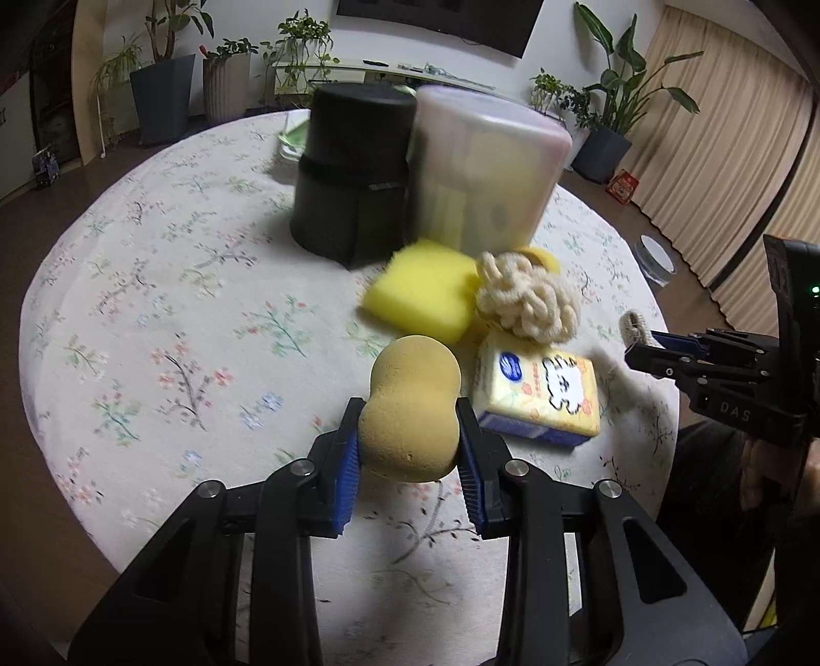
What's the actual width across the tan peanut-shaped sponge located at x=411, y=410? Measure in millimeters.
30 millimeters wide.

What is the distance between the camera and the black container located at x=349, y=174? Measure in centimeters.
The depth is 17.2 centimeters.

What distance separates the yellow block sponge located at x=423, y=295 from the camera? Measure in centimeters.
About 17.4 centimeters.

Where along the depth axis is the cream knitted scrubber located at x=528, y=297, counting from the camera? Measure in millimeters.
About 142 millimeters from the camera.

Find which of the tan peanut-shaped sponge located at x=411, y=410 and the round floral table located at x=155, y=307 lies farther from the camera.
The round floral table is the farther one.

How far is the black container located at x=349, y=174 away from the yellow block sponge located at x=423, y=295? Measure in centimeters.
Estimated: 8.5 centimeters.

